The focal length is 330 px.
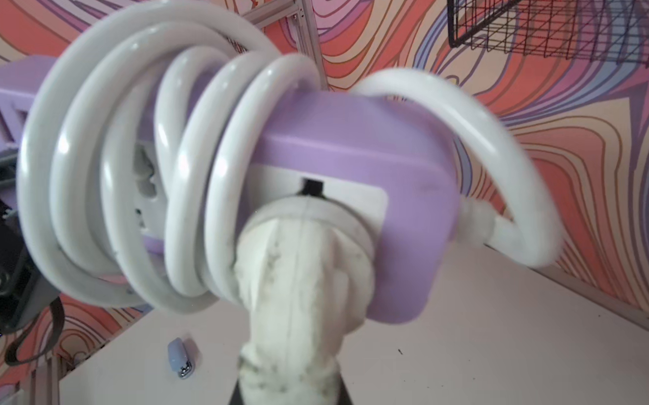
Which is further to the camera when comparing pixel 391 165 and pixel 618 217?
pixel 618 217

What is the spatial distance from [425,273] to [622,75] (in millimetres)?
448

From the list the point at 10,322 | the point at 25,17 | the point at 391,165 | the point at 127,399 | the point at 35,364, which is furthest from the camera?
the point at 35,364

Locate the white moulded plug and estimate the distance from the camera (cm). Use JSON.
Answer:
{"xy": [297, 275], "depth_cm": 6.3}

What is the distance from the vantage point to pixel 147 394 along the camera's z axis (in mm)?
518

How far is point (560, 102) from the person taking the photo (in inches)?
17.50

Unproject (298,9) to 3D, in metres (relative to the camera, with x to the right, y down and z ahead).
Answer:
(-0.053, -0.361, 0.635)

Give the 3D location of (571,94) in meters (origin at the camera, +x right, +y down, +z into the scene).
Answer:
(0.297, -0.124, 0.432)

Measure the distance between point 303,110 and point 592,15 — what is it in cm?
43.7

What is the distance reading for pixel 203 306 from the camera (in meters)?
0.095

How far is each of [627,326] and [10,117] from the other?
2.068ft

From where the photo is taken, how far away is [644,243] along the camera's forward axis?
468 millimetres

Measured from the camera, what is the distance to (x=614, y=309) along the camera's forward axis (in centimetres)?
49.7

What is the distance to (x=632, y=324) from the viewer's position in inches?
18.68

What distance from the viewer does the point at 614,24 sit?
1.196ft

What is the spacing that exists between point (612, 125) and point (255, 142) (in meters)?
0.498

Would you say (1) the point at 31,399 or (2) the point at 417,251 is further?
(1) the point at 31,399

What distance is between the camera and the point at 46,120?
0.068 m
